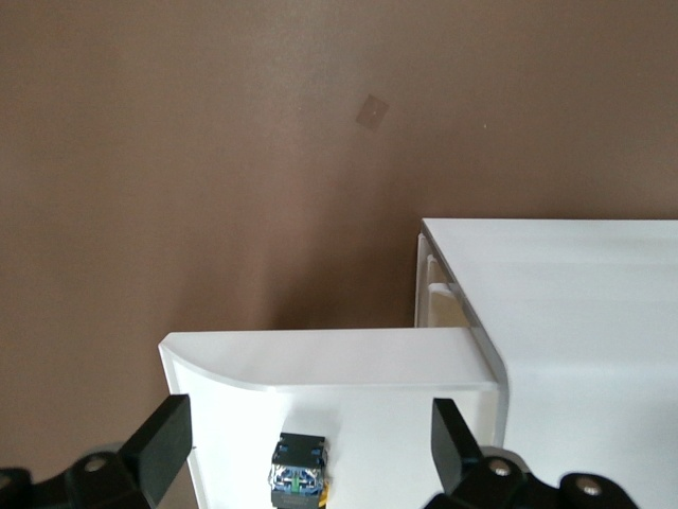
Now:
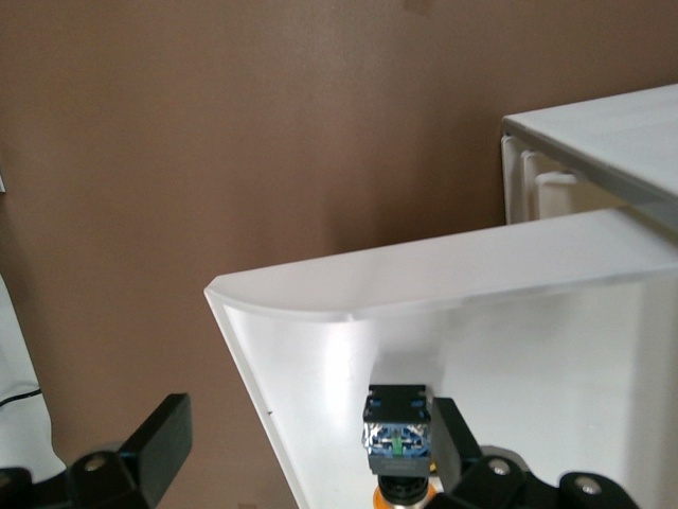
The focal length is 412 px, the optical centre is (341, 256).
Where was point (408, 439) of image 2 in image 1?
[304, 480]
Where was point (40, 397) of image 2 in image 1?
out of view
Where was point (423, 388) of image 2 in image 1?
[322, 440]
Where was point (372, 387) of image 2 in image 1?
[283, 435]
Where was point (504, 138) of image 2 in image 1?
[420, 235]
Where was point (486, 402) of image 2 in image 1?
[370, 455]
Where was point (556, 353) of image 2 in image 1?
[424, 423]
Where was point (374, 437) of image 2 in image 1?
[278, 476]
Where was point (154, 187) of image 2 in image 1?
[112, 222]
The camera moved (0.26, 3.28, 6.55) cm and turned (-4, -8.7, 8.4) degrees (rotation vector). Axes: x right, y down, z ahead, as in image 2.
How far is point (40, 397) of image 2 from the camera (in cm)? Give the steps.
In image 1: out of view, so can't triangulate
Depth ≈ 56.0 cm
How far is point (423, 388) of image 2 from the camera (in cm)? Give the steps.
In image 1: (322, 440)
Lens distortion: small
Corrected for the turn = (322, 440) rotated by (4, 8.7, -8.4) degrees = (409, 404)
Shift in y = 404 − 388 = 16 px
Pixels from centre = 404 − 256 = 148 px
Depth = (focal length × move down − pixels from centre × move ahead) ÷ shift = (412 × 3.28 − 148 × 6.55) ÷ 16 = (1351.36 − 969.4) ÷ 16 = 381.96 ÷ 16 = 23.9 cm
